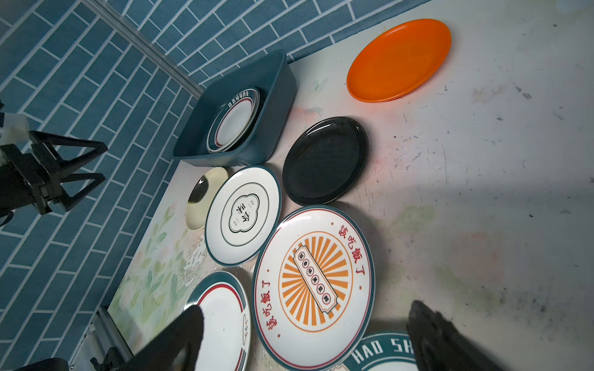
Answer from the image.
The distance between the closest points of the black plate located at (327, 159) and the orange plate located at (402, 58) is 35 mm.
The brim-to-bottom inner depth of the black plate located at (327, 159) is 14 mm.
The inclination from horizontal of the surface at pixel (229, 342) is 4°.
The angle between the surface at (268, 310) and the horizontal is 18°.
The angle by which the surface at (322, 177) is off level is 6°.
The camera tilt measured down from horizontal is 44°.
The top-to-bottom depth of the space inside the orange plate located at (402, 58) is 14 mm.
